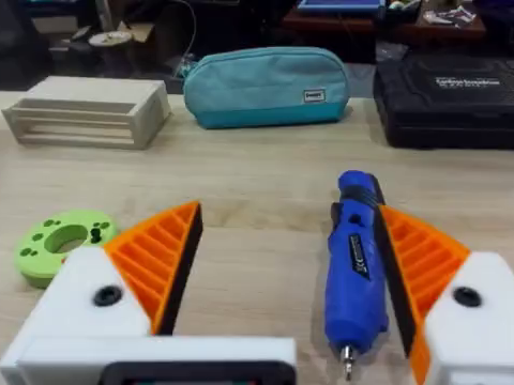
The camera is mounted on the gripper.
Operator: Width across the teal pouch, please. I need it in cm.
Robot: 10.5 centimetres
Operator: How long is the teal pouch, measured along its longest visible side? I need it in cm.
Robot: 23.4 centimetres
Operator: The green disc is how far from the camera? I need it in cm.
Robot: 38.5 centimetres
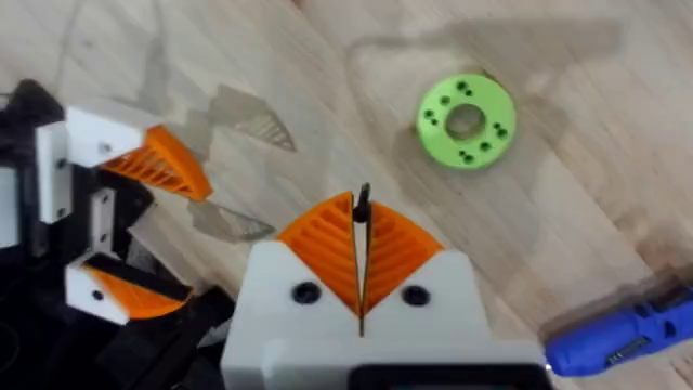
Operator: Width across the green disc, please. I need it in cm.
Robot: 8.8 centimetres
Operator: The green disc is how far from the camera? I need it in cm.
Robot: 38.0 centimetres
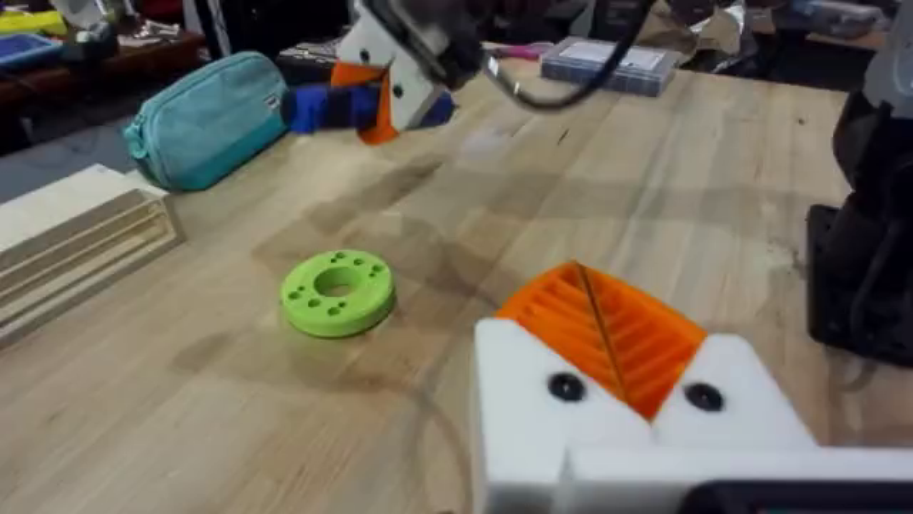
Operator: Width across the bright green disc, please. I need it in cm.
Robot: 8.8 centimetres
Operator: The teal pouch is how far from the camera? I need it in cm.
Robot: 57.1 centimetres
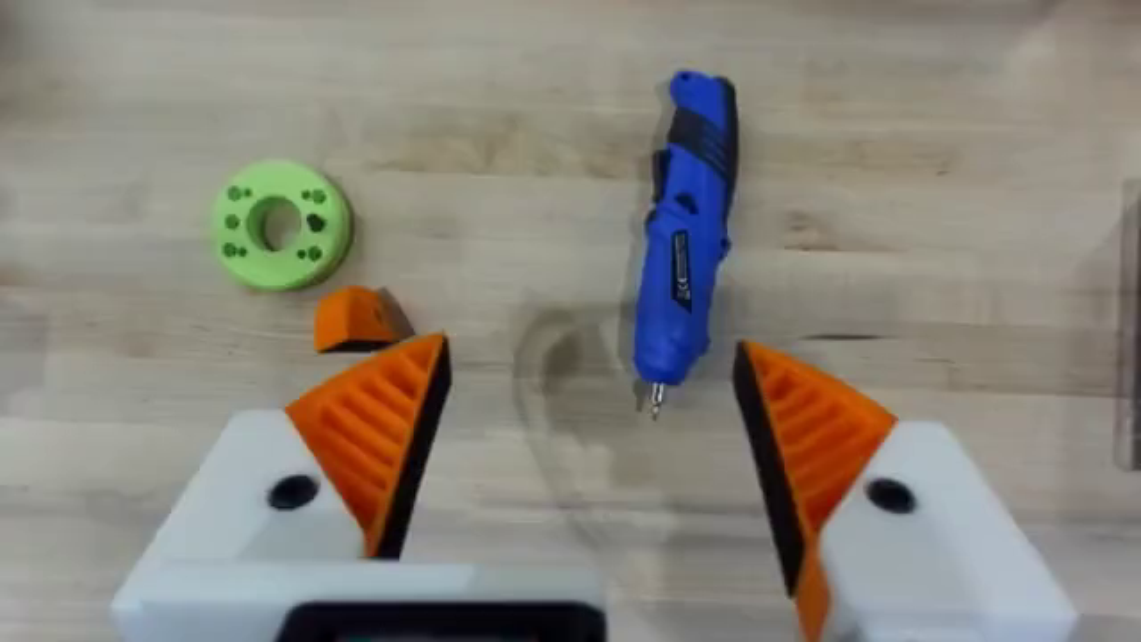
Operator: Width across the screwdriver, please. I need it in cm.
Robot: 5.1 centimetres
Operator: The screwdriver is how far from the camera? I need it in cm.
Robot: 41.3 centimetres
